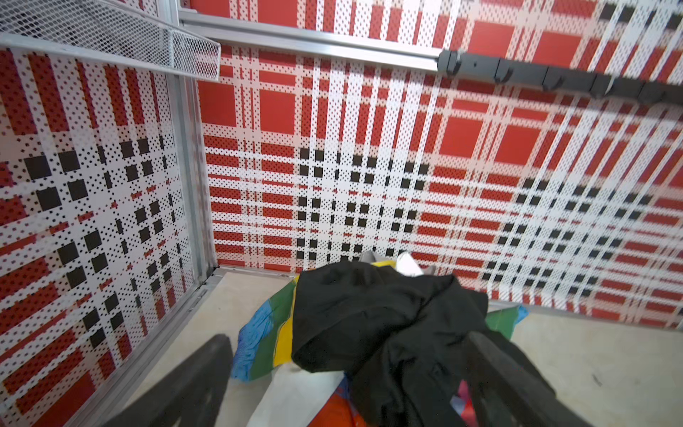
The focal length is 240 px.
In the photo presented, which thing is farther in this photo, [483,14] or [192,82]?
[192,82]

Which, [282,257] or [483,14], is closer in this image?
[483,14]

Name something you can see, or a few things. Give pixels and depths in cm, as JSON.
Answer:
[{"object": "cloth", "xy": [299, 391], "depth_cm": 26.0}]

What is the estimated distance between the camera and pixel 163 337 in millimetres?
417

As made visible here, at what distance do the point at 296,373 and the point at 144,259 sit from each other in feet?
1.125

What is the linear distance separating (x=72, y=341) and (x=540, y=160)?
821 mm

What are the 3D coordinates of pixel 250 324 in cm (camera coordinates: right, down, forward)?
(-16.2, 18.0, 40.8)

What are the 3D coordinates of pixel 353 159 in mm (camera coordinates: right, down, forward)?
(17, -101, 503)

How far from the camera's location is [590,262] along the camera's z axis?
578 millimetres

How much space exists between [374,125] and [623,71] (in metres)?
0.438

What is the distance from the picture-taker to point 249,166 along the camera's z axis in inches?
20.13

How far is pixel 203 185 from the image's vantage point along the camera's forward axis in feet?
1.705

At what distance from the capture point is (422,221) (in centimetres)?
55.8

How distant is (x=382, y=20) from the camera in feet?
1.327

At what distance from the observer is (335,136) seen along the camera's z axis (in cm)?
48.4

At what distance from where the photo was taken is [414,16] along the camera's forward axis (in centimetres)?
40.1

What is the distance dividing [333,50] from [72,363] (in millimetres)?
564

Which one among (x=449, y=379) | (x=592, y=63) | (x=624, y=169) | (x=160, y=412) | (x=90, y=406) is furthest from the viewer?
(x=624, y=169)
